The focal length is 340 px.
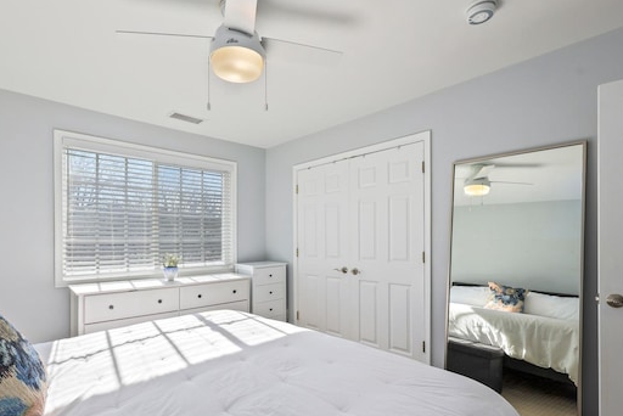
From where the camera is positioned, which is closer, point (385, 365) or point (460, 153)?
point (385, 365)

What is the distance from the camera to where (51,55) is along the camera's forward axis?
2136mm

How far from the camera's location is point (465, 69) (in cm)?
258

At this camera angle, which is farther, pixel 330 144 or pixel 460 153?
pixel 330 144

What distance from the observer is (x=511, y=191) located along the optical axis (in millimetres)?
2520

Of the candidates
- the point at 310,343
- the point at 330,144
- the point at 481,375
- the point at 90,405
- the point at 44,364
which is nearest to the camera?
the point at 90,405

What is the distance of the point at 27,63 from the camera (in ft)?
7.33

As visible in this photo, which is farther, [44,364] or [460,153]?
[460,153]

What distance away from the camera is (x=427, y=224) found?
2.93 meters

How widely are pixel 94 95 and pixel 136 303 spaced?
184cm

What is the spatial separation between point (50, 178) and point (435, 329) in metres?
3.57

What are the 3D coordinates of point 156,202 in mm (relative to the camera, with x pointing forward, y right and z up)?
(3576, -1710, 57)

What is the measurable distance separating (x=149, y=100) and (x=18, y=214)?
1450 mm

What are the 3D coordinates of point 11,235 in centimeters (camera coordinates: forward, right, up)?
(260, -248, -23)

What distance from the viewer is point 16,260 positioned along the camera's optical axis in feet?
8.56

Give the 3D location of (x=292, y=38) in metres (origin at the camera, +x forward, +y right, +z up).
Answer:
(2.09, -0.12, 1.03)

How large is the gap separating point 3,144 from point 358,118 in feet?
10.4

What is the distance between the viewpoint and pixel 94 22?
6.06 ft

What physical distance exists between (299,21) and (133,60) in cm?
119

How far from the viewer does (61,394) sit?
116 centimetres

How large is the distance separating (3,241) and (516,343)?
397 centimetres

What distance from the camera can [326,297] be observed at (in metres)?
3.69

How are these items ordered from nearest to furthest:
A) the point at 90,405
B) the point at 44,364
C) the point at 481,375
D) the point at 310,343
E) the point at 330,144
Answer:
the point at 90,405, the point at 44,364, the point at 310,343, the point at 481,375, the point at 330,144
